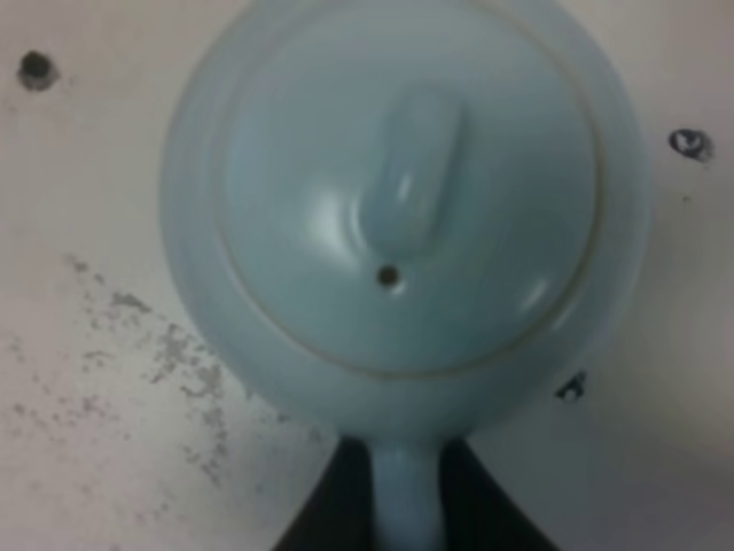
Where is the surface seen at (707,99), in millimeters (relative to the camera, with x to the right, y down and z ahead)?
(94, -50, 192)

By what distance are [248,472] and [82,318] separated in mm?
61

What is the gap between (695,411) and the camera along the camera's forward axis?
188 millimetres

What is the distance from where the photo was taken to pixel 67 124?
189 mm

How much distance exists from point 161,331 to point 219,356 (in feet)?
0.07

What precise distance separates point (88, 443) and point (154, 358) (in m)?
0.03

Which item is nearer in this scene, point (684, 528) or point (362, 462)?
point (362, 462)

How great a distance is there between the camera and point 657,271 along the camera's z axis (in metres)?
0.19

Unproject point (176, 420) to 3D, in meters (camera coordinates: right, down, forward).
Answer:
(-0.051, 0.038, 0.186)

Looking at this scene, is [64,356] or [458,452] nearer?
[458,452]

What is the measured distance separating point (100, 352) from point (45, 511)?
4.4 centimetres

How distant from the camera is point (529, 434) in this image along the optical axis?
0.19 metres

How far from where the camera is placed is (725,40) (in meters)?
0.19

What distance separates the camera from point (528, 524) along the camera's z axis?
3.47 inches

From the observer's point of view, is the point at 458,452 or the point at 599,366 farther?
the point at 599,366

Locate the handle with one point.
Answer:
(404,501)

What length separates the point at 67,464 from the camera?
186mm

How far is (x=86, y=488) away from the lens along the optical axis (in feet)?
0.61
